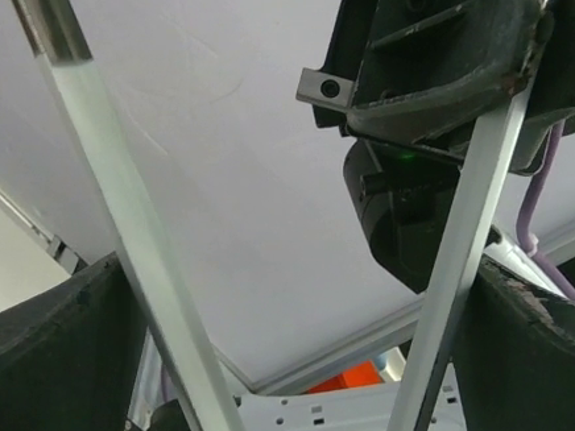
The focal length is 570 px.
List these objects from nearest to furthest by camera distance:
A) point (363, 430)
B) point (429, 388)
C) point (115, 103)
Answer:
point (429, 388)
point (363, 430)
point (115, 103)

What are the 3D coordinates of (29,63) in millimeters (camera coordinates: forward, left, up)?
(588, 269, 158)

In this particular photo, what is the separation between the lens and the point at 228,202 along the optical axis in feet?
2.276

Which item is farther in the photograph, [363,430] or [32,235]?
[32,235]

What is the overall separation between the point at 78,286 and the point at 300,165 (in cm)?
57.0

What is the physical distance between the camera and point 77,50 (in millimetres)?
83

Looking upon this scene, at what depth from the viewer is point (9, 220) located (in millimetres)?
579

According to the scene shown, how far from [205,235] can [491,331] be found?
62.5 centimetres

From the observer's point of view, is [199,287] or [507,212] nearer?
[507,212]

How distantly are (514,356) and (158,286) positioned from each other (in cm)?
6.1

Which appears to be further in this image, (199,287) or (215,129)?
(199,287)

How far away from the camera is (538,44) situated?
0.308 feet

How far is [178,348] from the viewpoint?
105 millimetres

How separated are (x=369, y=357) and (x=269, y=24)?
48.9 cm

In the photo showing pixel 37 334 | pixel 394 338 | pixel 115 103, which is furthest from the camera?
pixel 394 338

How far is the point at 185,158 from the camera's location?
25.93 inches

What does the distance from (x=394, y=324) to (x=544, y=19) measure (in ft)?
2.472

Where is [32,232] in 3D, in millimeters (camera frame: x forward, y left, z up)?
(625, 277, -18)

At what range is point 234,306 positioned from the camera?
30.81 inches

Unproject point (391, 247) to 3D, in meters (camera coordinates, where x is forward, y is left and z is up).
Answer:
(0.289, -0.052, -0.016)

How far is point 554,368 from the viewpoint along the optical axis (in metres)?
0.081

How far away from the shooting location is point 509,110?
10.6cm
